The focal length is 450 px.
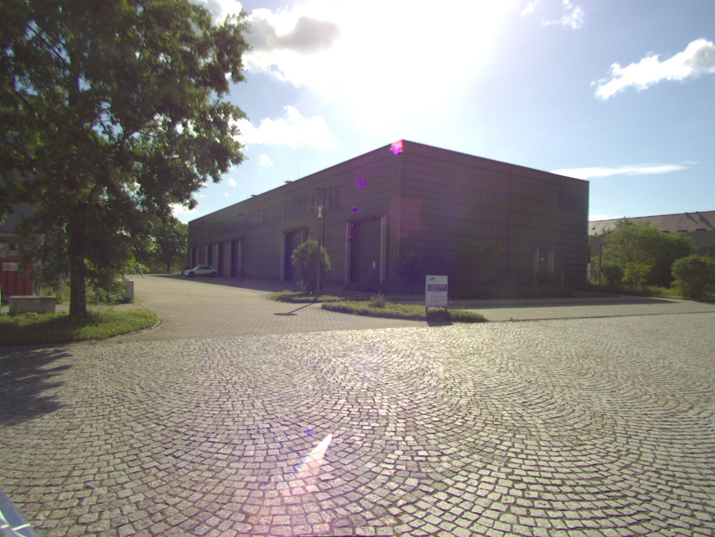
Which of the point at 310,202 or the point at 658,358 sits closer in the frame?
the point at 658,358

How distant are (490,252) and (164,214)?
74.0ft

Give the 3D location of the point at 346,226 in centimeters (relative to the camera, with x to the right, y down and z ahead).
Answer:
(-92, -329, 3623)

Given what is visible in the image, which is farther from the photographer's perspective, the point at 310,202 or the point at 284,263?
the point at 284,263

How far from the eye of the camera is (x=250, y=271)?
5642 cm

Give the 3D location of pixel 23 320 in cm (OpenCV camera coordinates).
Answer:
(-812, 122, 1050)

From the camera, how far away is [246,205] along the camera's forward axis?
191 ft

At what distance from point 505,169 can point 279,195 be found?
2407 cm

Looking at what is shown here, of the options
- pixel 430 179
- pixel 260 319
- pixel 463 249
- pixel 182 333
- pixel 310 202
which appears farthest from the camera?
pixel 310 202

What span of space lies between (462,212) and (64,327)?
2934 centimetres

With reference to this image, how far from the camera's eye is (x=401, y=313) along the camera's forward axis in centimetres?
1429

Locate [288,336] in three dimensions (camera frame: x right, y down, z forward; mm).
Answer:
(-1530, 1471, 9877)

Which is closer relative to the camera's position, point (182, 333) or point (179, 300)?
point (182, 333)

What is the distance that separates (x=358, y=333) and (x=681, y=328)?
11228mm

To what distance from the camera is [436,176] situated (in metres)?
32.9

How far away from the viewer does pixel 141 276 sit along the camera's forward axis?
11556mm

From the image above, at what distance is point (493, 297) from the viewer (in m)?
25.9

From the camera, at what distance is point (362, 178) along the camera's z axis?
35256mm

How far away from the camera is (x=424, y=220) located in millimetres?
32321

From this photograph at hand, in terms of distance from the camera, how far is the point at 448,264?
3357 cm

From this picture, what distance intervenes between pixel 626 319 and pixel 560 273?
25.0 meters

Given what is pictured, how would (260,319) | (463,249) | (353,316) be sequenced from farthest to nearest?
(463,249)
(353,316)
(260,319)

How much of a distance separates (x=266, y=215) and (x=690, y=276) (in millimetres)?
39979
